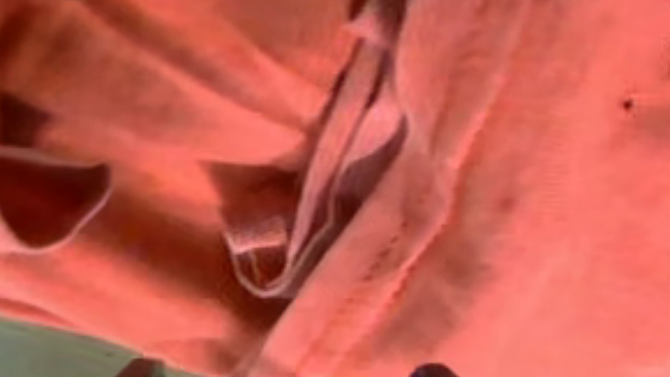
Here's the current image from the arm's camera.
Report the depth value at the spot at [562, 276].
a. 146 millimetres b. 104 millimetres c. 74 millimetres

a

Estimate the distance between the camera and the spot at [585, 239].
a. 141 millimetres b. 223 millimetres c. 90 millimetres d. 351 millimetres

a

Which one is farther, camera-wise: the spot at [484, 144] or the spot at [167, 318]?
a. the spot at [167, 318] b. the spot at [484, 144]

a

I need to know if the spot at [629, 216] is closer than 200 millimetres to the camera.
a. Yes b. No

a

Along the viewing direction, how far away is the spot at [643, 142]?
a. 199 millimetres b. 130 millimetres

b

